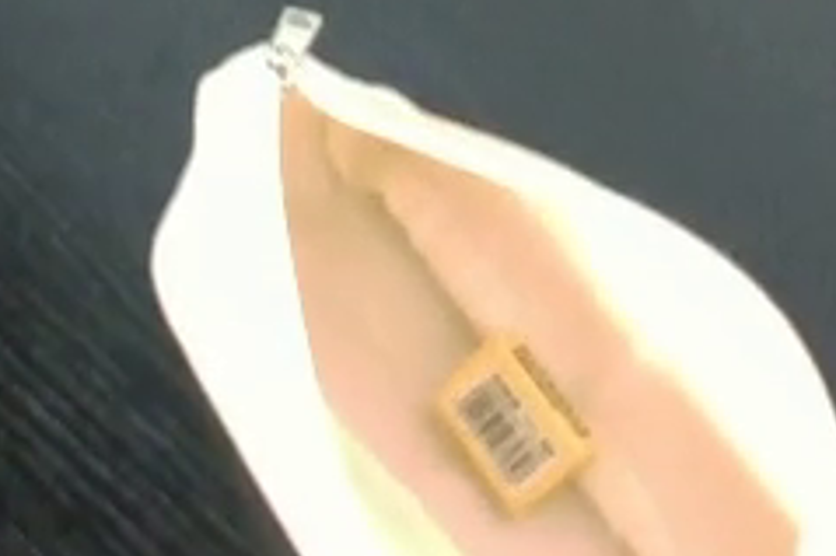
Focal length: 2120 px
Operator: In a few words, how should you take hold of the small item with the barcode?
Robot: Grip its sides gently.
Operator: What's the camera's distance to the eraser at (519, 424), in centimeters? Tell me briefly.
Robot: Estimated at 45.3cm.
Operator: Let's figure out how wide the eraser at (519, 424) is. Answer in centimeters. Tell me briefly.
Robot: Around 2.4cm across.
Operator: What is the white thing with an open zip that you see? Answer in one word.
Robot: Pouch
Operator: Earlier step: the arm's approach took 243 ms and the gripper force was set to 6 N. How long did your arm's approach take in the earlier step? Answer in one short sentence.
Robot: The approach took 243 ms.
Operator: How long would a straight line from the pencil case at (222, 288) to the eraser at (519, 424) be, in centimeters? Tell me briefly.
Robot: The distance is about 7.4cm.
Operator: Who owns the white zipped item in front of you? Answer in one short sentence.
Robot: I can't tell who owns it from the photo.
